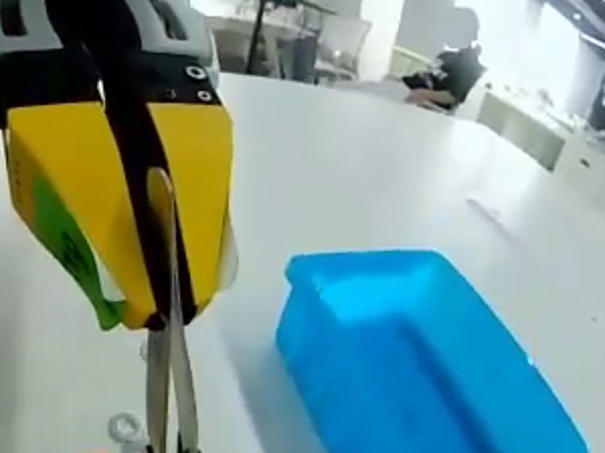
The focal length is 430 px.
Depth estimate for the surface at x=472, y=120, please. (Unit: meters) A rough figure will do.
About 3.00 meters.
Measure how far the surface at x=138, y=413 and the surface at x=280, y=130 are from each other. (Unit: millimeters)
About 443 millimeters.
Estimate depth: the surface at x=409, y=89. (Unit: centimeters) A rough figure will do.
About 219 centimeters.
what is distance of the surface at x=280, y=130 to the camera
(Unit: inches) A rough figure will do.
About 22 inches.
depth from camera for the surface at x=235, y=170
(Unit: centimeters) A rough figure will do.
About 42 centimeters.
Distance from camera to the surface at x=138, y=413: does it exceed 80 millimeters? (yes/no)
Yes.
